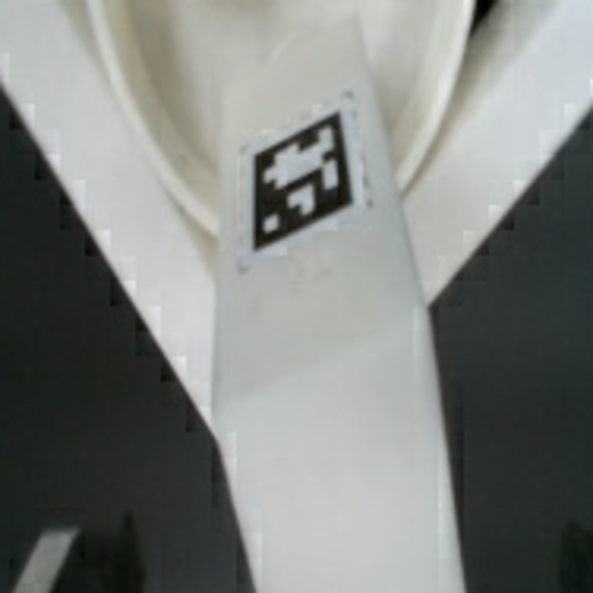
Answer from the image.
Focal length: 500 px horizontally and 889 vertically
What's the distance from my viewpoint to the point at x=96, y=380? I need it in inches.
7.3 inches

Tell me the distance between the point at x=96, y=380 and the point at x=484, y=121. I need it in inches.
5.5 inches

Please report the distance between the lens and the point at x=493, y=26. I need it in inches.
5.9 inches

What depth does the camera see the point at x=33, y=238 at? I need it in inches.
6.7 inches

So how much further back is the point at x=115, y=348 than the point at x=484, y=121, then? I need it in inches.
1.7 inches

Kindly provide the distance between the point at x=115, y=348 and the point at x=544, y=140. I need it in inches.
5.7 inches

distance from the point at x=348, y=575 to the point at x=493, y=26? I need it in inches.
4.3 inches

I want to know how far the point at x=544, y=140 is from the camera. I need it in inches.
5.5 inches

